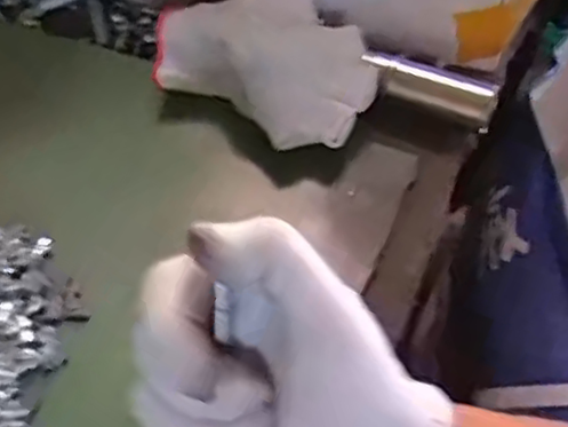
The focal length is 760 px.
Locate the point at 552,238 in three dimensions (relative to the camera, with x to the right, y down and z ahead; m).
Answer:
(0.187, 0.017, 0.544)

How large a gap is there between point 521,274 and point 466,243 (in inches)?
2.01

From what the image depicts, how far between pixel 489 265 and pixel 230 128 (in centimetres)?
25.9

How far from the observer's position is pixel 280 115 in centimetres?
38.5

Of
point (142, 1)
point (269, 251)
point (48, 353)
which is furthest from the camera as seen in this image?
point (142, 1)

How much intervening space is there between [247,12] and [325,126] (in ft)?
0.249

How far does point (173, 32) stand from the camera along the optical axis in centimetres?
40.9

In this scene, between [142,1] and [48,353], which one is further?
[142,1]

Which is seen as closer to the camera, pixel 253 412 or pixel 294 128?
pixel 253 412

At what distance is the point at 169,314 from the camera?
248mm

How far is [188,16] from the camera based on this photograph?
0.409 metres

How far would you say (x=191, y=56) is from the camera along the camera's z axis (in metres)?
0.398

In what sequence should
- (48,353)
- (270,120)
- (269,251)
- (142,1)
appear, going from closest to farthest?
(269,251) → (48,353) → (270,120) → (142,1)

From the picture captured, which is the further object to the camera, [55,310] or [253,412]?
[55,310]

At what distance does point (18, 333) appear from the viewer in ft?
1.082

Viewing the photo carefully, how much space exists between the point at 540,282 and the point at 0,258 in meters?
0.368

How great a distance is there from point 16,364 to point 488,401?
0.344m

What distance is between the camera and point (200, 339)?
0.247m

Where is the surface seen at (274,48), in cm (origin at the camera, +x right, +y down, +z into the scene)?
(-0.5, -8.6, 39.0)

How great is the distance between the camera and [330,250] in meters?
0.395

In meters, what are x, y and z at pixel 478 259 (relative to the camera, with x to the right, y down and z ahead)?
(0.145, 0.033, 0.581)

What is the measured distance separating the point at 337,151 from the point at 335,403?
16.2cm

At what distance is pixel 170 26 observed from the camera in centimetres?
41.1
